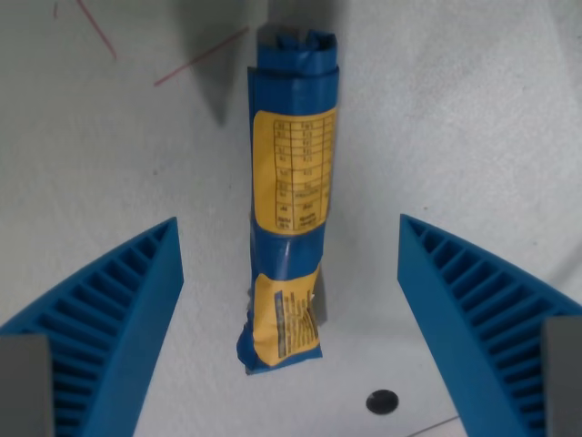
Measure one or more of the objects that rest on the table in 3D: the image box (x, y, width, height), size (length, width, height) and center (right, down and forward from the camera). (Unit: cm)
blue yellow snack wrapper: [237, 31, 102, 342], [14.8, 3.6, 3.6], [-0.3, -0.1, 23.7] cm

